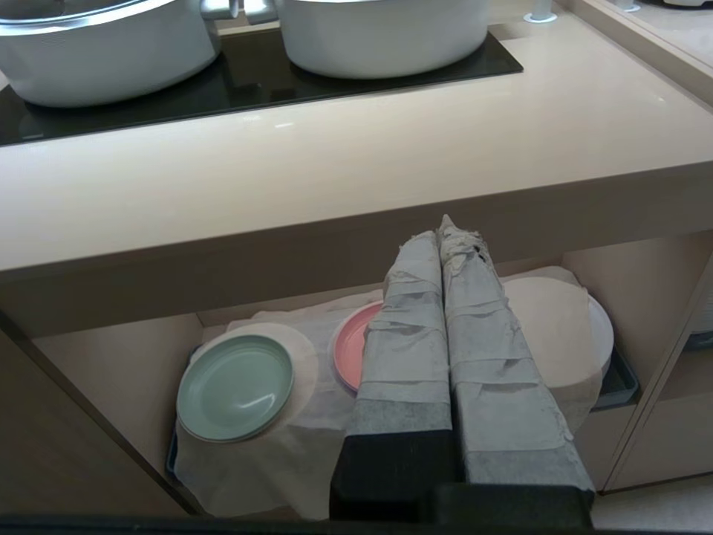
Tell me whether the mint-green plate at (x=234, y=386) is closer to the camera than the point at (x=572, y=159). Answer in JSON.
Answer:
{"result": false}
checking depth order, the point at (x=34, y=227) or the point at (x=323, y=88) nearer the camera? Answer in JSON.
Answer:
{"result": "point at (x=34, y=227)"}
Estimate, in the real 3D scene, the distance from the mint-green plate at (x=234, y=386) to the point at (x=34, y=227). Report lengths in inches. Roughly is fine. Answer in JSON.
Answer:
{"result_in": 16}
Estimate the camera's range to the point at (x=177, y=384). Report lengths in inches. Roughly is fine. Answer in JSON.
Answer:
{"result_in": 34}
